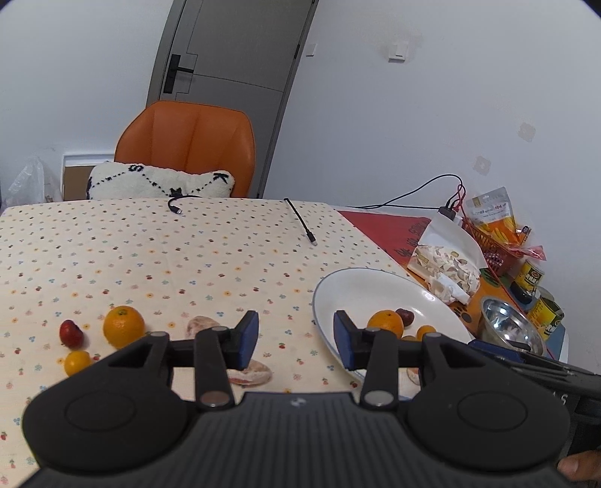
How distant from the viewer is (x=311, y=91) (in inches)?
57.64

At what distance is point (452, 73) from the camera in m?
0.762

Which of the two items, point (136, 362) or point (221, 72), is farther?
point (221, 72)

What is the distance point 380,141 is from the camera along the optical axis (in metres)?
1.101

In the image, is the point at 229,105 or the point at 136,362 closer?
the point at 136,362

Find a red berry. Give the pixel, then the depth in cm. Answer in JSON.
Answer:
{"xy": [71, 332], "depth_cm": 17.1}

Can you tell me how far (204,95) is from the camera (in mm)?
1403

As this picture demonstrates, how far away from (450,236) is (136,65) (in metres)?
1.659

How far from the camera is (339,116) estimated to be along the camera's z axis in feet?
4.235

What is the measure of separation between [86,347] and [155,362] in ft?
0.616

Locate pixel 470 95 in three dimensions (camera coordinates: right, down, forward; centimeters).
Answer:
(60.2, -54.0, 72.6)

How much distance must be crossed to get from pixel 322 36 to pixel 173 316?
69.28 inches

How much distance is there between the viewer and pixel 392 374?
0.231 ft

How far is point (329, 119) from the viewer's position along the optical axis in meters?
1.351

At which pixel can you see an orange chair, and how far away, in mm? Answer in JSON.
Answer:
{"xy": [184, 150], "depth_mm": 844}

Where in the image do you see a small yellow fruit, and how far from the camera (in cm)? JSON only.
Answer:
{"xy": [76, 362], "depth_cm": 15.2}

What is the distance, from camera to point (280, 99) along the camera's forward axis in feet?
5.443

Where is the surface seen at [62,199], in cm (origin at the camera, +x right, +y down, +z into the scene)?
(-133.0, -28.6, 113.6)

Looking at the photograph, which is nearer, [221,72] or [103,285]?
[103,285]

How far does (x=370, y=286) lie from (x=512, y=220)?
60.9 centimetres
